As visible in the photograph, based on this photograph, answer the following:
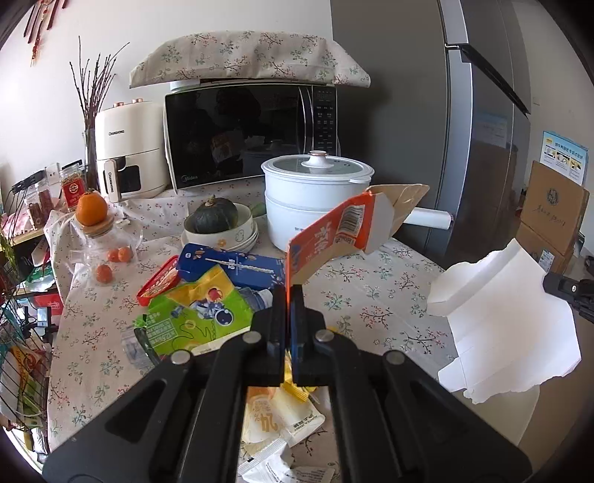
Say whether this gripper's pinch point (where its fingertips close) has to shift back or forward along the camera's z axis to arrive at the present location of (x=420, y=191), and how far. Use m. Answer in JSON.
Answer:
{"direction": "forward", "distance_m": 0.031}

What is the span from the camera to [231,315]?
27.6 cm

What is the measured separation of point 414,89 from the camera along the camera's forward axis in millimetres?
455

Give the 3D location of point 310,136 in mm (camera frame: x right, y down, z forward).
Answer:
(62, -259, 572)

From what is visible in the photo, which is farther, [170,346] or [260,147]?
[260,147]

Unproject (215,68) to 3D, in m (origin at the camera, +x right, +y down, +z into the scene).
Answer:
(-0.159, -0.366, 0.391)

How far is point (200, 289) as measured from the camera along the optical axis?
27.8 centimetres

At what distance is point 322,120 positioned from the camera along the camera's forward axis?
560 millimetres

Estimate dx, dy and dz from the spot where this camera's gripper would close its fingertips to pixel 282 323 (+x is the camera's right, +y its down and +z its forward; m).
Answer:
(-0.002, 0.001, -0.043)

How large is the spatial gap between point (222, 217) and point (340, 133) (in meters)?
0.66

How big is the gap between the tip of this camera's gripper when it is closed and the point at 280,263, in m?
0.29

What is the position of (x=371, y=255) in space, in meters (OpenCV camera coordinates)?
(0.183, 0.047, 0.476)

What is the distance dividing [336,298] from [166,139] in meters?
0.51

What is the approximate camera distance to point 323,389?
0.23 metres

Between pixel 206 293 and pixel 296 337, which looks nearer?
pixel 296 337

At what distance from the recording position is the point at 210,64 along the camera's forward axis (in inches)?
15.09

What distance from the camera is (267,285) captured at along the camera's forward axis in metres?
0.35

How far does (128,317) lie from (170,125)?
16.46 inches

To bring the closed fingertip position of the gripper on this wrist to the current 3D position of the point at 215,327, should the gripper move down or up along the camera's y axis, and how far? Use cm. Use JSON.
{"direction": "down", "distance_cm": 8.2}

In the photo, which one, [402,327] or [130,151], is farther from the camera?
[130,151]

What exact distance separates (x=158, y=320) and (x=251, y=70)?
52.8 centimetres

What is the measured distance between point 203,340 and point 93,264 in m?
0.36

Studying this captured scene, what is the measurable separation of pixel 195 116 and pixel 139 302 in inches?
16.32

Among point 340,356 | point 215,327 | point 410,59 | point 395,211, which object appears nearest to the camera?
point 340,356

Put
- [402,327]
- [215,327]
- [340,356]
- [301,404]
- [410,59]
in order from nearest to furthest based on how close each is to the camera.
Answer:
[340,356]
[301,404]
[215,327]
[402,327]
[410,59]

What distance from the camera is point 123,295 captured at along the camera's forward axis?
0.35 metres

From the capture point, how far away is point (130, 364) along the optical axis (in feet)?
0.77
